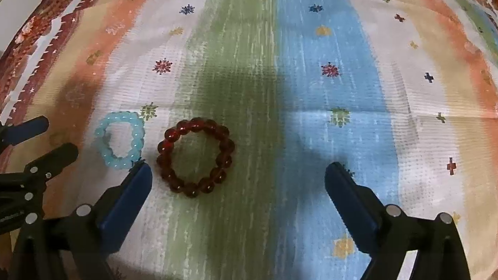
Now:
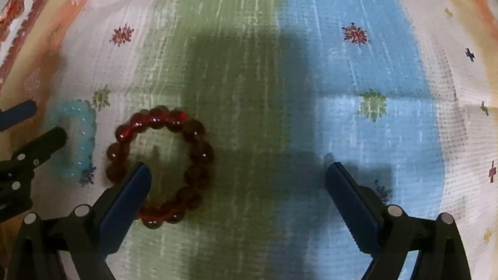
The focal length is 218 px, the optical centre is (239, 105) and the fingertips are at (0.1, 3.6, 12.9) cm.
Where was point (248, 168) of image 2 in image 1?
[257, 155]
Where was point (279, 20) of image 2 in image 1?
[277, 61]
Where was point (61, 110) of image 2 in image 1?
[112, 118]
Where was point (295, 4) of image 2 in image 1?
[288, 49]
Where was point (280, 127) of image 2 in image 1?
[277, 130]
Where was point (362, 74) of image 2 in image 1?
[332, 97]
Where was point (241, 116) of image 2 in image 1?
[252, 123]
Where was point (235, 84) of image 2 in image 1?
[248, 104]
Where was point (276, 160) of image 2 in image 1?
[275, 150]
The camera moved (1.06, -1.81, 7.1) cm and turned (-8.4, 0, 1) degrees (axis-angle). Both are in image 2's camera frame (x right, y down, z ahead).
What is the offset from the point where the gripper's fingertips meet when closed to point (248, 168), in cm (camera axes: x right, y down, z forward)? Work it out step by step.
In image 1: (257, 155)
Lens distortion: small
Corrected for the turn = (257, 155) rotated by (8.4, 0, -1) degrees = (257, 122)
Shift in y = 122 − 168 = -46 px
Pixels from centre = 122 − 105 = 17 px
Depth = (focal length × move down − pixels from centre × move ahead) ÷ shift = (218 × (-1.81) − 17 × 7.1) ÷ (-46) = (-394.58 − 120.7) ÷ (-46) = -515.28 ÷ (-46) = 11.2 cm
Right of the camera = (x − centre x) × depth ÷ focal length = (248 − 239) × 11.2 ÷ 218 = 0.5 cm
Down from the camera = (y − centre y) × depth ÷ focal length = (168 − 105) × 11.2 ÷ 218 = 3.2 cm
Offset = (right, down, depth) − fingertips = (0.5, 3.2, 11.2) − (0.1, 3.6, 12.9) = (0.4, -0.4, -1.7) cm
Between the fingers? yes
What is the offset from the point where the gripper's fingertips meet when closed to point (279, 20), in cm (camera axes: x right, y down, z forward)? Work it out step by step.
In image 1: (277, 61)
Lens distortion: small
Corrected for the turn = (277, 61) rotated by (8.4, 0, -1) degrees = (278, 26)
Shift in y = 26 − 20 = 6 px, too small to triangulate
Estimated depth ≈ 15.1 cm
Right of the camera ≈ 3.0 cm
Down from the camera ≈ -6.3 cm
Offset = (right, down, depth) − fingertips = (3.0, -6.3, 15.1) − (0.1, 3.6, 12.9) = (2.9, -9.9, 2.2) cm
Between the fingers? no
